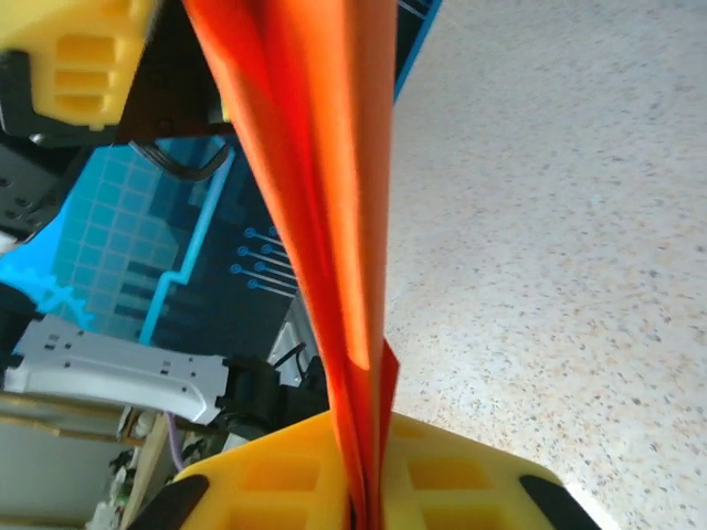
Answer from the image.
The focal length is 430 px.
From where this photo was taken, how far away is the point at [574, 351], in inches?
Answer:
around 11.1 in
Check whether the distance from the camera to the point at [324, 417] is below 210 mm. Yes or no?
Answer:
yes
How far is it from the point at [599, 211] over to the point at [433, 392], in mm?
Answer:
around 205 mm
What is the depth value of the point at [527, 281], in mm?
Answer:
around 336 mm
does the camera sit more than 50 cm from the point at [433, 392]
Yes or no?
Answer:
no
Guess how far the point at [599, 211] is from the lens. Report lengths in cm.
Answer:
around 29.7 cm
